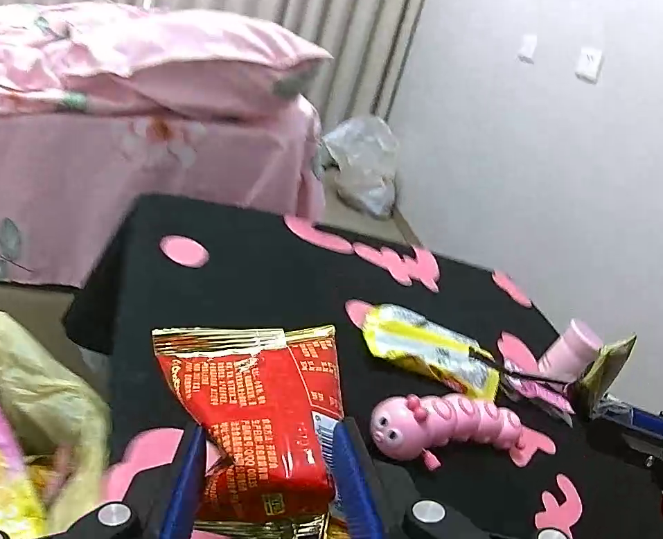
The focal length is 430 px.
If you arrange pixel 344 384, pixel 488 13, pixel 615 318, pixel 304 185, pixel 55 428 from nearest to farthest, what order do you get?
1. pixel 55 428
2. pixel 344 384
3. pixel 304 185
4. pixel 615 318
5. pixel 488 13

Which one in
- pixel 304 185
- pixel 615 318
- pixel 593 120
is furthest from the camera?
pixel 593 120

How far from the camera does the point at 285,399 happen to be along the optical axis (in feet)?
0.40

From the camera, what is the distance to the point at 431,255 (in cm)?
56.6

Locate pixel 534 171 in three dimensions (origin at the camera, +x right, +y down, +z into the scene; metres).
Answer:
(0.601, -0.302, 1.135)

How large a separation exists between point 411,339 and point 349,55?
213.4cm

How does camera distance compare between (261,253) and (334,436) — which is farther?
(261,253)

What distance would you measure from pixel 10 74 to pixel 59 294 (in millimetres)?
334

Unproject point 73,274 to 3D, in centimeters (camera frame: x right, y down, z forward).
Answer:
(-35.8, -0.3, 52.1)

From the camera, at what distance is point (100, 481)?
16.2 cm

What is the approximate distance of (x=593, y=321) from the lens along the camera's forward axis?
0.86 metres

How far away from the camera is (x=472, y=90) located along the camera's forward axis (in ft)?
4.88

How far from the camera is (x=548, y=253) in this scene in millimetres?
1048

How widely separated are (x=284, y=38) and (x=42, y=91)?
11.64 inches

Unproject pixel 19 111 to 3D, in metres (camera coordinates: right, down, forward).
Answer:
(-0.363, -0.212, 0.390)

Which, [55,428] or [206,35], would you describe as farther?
[206,35]

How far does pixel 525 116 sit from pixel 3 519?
4.738 ft

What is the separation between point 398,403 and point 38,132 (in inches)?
19.48

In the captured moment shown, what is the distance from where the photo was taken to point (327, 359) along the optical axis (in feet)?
0.47

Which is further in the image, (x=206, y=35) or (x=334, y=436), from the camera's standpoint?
(x=206, y=35)

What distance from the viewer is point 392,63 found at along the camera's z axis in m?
2.14

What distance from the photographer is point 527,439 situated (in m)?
0.31

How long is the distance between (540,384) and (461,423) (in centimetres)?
16.0
